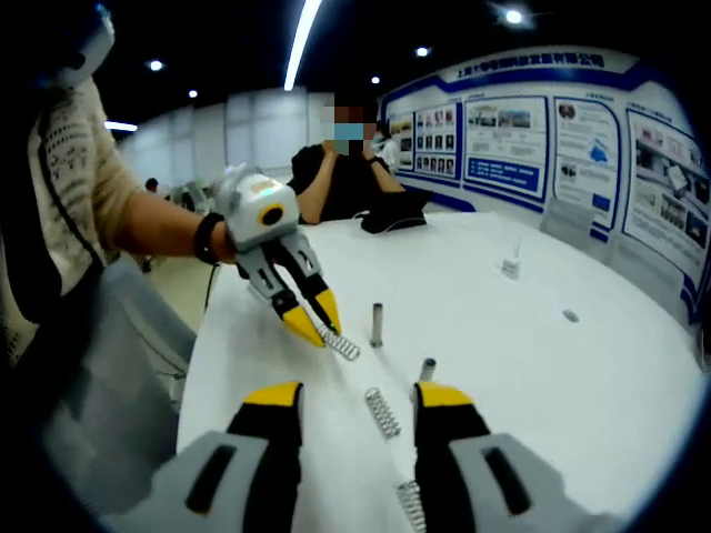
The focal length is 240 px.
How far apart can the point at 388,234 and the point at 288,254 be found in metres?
0.443

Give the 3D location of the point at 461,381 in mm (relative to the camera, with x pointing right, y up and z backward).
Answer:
(111, -116, -217)

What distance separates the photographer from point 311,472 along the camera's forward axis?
135 mm

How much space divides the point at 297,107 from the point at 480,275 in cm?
433.9

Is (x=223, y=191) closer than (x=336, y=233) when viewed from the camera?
Yes

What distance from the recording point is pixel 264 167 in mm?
3545

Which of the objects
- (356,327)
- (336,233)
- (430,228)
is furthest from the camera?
(430,228)

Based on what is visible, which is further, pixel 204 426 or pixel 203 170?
pixel 203 170

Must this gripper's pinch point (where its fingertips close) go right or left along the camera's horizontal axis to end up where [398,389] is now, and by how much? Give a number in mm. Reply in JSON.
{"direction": "right", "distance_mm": 36}

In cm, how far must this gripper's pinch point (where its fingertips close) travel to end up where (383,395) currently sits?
10.5

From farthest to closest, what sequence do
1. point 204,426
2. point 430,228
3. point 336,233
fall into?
point 430,228, point 336,233, point 204,426

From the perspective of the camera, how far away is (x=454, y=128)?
7.870 ft

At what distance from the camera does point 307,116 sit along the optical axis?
134.68 inches

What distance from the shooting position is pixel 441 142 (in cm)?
273.9

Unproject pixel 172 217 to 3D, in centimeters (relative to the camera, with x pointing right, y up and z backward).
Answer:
(-25.6, 7.9, -23.9)

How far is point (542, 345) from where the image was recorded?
0.245 m

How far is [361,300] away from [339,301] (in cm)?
3.4

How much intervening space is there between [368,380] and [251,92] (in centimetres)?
461.4

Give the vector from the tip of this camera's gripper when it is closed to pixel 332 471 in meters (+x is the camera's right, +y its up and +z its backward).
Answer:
(-0.025, -0.096, -0.012)

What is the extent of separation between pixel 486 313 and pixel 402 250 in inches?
10.63

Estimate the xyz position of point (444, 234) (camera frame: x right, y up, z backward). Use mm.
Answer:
(254, 117, -657)

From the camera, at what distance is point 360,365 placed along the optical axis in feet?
0.804

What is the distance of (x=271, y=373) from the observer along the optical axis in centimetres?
22.9

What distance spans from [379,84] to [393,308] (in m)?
5.385

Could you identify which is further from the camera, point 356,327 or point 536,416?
point 356,327

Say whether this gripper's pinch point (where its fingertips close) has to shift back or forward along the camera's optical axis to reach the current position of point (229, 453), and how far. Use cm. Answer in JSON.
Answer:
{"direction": "back", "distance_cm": 7.8}

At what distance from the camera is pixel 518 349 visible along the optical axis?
9.77 inches
